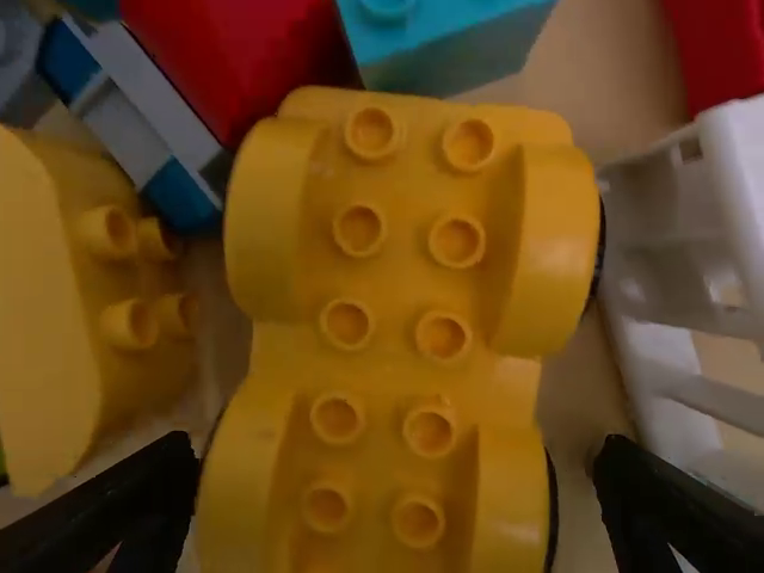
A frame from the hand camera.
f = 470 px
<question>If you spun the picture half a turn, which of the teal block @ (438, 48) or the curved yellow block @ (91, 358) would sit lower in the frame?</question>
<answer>the teal block</answer>
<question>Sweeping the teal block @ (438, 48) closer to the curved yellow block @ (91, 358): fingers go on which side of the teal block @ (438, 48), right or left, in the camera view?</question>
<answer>right</answer>
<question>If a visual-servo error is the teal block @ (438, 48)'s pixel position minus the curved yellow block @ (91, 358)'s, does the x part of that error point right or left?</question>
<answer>right</answer>
